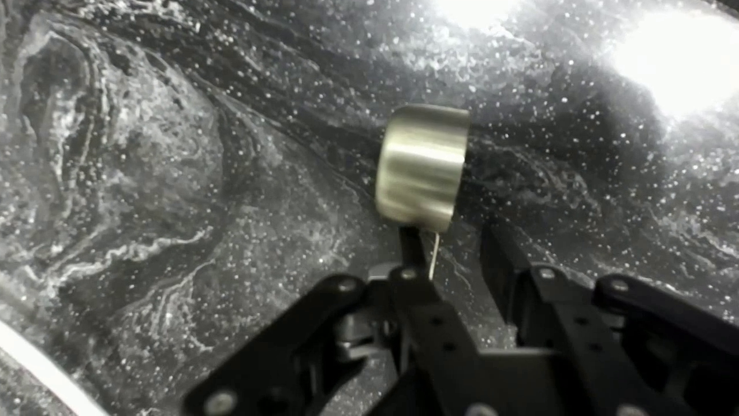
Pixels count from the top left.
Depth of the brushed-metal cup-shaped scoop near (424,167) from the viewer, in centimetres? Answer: 13.1 centimetres or so.
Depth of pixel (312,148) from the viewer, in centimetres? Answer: 17.2 centimetres or so.
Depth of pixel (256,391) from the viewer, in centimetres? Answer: 8.2 centimetres or so.
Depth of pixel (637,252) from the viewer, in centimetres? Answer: 16.6 centimetres or so.
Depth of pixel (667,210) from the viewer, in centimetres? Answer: 16.0 centimetres or so.
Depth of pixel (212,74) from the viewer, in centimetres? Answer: 16.9 centimetres or so.
